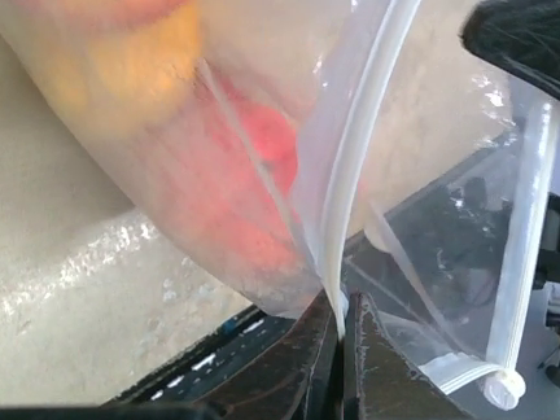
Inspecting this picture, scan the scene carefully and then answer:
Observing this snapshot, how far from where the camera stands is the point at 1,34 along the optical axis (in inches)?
11.55

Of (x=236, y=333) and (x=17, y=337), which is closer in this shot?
(x=17, y=337)

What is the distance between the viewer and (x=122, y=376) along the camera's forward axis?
353mm

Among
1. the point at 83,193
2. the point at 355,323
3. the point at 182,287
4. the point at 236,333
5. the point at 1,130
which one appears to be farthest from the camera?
the point at 236,333

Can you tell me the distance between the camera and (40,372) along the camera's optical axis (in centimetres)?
32.1

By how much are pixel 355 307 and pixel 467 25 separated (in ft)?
0.321

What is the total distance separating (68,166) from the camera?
1.065 feet

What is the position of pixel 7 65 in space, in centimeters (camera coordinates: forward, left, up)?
(30.2, 13.3, 7.2)

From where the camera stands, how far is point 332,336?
0.108 m

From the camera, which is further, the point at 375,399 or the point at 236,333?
the point at 236,333

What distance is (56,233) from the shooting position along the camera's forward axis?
32.2cm

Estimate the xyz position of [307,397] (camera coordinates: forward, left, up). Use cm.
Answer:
(8.0, -0.4, -2.7)

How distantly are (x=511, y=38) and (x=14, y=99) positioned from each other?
0.813 feet

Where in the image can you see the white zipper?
[370, 112]

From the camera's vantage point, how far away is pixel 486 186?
7.95 inches

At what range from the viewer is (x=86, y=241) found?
333 millimetres

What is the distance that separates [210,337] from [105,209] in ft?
0.378
